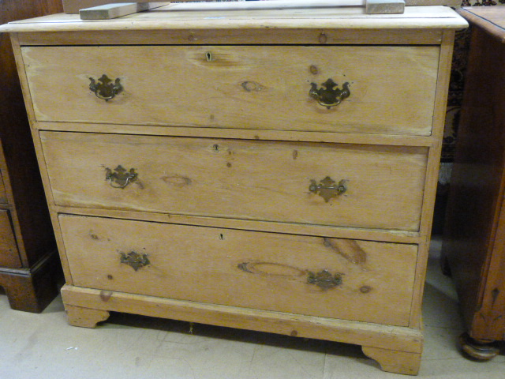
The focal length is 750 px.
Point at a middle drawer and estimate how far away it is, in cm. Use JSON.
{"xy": [239, 178], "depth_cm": 172.7}
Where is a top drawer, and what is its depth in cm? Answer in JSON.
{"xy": [240, 87], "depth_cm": 164.1}
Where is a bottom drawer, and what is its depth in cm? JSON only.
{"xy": [242, 268], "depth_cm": 182.1}
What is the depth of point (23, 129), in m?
1.99
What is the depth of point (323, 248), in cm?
175.0
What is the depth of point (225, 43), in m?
1.61
